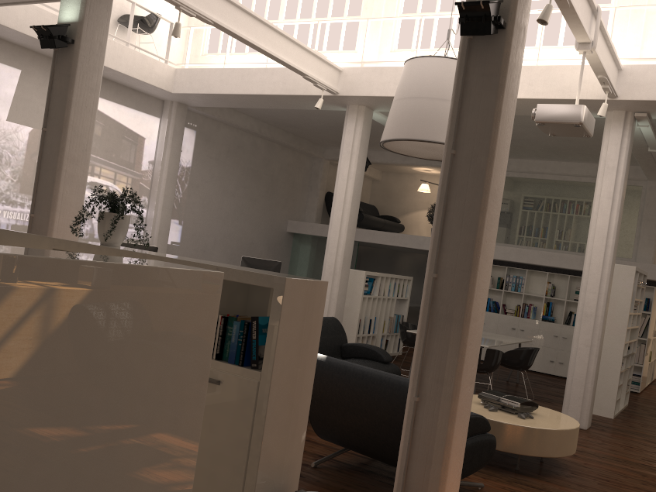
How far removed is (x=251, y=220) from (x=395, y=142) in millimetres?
10543

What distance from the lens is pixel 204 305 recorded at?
3820mm

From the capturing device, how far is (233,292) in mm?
5028

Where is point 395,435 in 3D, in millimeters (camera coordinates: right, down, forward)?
(596, 1669, 5981)

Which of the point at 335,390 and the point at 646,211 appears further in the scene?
the point at 646,211

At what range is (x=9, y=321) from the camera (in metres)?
2.82

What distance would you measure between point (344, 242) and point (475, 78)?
26.0ft

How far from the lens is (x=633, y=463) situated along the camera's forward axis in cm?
874

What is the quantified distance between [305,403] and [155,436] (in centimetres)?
145

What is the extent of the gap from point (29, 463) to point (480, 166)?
357 centimetres

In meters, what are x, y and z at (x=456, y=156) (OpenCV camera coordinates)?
(0.98, -0.68, 5.21)

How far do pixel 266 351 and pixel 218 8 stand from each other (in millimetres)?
6541

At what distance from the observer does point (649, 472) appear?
8.40 metres

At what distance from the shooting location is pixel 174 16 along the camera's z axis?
51.1 feet

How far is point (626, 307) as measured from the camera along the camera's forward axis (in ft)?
38.9

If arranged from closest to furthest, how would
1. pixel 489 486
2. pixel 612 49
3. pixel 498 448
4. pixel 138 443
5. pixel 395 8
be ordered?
pixel 138 443
pixel 489 486
pixel 498 448
pixel 612 49
pixel 395 8

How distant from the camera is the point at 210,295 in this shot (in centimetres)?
385

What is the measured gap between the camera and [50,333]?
118 inches

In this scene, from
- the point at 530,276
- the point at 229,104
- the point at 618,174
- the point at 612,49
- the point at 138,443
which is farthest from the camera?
the point at 530,276

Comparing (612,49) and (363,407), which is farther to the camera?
(612,49)

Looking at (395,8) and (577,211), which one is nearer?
(395,8)

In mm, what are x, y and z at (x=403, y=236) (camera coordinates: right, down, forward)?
(2024, -247, 18340)

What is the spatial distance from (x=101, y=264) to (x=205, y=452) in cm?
200
